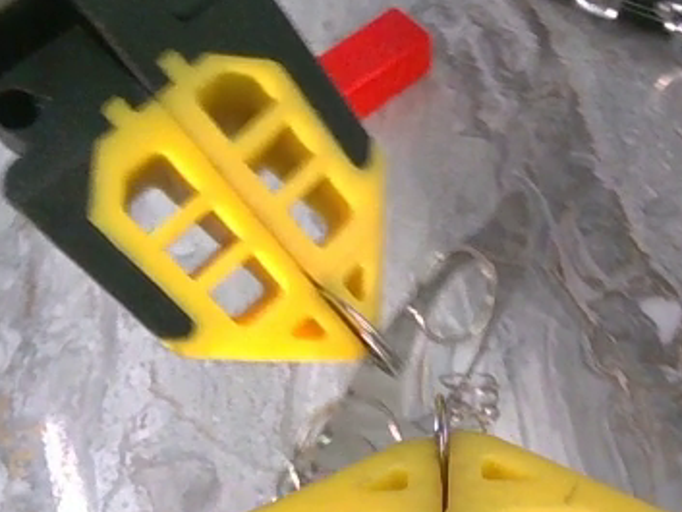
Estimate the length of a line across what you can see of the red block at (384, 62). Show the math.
True size ≈ 3.8 cm
Edge pixels: (361, 29), (403, 90)
Size in pixels = √((403 - 361)² + (90 - 29)²) = 74 px
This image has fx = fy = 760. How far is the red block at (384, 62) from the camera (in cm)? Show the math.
Depth = focal length × true size / size in pixels = 760 × 3.8 / 74 = 39.0 cm
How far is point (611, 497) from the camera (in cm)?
7.5
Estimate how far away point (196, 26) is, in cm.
12.1
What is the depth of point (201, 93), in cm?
12.3
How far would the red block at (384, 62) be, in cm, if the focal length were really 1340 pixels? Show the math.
Depth = focal length × true size / size in pixels = 1340 × 3.8 / 74 = 68.8 cm
